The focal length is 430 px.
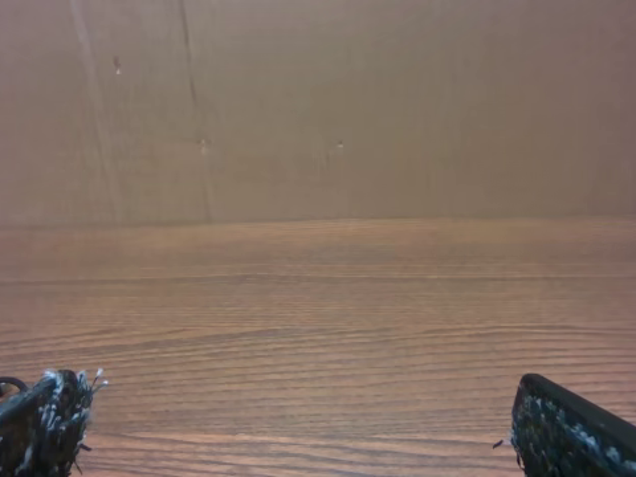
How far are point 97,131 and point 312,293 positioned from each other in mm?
393

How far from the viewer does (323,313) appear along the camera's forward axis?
0.433m

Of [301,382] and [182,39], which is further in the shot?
[182,39]

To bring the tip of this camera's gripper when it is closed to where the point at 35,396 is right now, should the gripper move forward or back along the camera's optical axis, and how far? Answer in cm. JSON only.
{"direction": "back", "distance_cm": 1.9}

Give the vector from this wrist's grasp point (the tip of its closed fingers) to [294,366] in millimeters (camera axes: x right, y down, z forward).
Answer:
(-17, 74, 270)

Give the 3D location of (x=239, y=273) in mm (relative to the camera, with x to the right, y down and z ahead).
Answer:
(-93, 41, 506)

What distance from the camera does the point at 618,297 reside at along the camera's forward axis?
442mm

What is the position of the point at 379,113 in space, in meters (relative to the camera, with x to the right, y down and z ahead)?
(0.082, -0.168, 0.577)

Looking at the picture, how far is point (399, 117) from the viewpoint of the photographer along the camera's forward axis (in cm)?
57.9

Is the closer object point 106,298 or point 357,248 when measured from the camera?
point 106,298

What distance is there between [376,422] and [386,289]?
177 millimetres

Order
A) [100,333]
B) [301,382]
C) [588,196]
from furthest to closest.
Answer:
[588,196] > [100,333] > [301,382]

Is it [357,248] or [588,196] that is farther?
[588,196]

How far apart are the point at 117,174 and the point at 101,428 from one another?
0.413 meters

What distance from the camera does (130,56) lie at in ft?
1.813

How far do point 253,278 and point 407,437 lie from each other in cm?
25.7

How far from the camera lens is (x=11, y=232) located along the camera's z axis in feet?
2.097

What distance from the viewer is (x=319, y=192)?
62.7cm

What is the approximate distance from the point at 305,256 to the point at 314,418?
0.252m

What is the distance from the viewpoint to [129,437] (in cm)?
30.3

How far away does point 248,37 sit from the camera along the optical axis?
1.774 ft

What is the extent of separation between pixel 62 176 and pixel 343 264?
441mm

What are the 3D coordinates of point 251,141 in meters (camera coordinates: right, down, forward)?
(-0.094, -0.136, 0.597)

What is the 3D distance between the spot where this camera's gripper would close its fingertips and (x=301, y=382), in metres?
0.267

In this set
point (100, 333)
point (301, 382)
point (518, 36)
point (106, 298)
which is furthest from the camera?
point (518, 36)

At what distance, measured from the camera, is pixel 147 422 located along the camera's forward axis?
0.315 meters

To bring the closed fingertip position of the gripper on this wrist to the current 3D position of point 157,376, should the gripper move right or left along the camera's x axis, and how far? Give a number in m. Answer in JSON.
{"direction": "left", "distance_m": 0.133}
